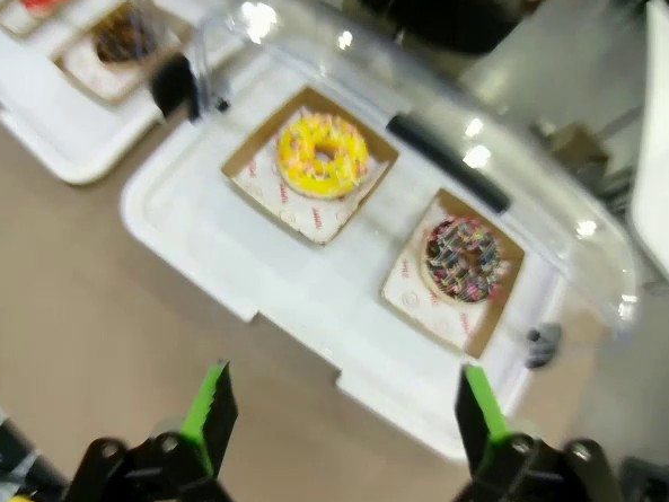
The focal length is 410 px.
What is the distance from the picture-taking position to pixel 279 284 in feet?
1.31

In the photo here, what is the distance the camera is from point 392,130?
0.25 m

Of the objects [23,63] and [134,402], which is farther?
[23,63]

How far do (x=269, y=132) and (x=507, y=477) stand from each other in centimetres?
40.2

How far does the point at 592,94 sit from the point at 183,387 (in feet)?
7.86

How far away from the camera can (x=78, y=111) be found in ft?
1.30

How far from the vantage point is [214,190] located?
406mm

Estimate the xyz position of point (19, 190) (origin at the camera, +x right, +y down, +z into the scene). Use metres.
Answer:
(-0.358, -0.072, 0.365)

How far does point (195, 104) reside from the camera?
36.9 cm

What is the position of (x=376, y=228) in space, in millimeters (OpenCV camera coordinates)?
(45, -24, 435)

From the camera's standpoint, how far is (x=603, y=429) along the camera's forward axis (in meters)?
1.30

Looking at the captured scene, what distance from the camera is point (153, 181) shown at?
0.38m

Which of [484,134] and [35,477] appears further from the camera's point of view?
[35,477]

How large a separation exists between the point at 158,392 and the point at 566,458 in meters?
0.37

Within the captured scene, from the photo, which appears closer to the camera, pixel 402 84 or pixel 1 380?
pixel 402 84

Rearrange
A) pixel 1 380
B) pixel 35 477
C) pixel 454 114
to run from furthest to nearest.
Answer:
pixel 35 477 > pixel 1 380 > pixel 454 114

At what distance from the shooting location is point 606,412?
1.32m

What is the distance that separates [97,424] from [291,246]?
27.1 centimetres

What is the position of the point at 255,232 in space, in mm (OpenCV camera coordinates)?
(-79, -18, 406)

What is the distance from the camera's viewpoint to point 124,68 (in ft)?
1.33

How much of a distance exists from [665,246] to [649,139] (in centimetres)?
23.1

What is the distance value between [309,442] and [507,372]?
0.752 feet

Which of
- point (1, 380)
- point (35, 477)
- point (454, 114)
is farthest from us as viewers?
point (35, 477)
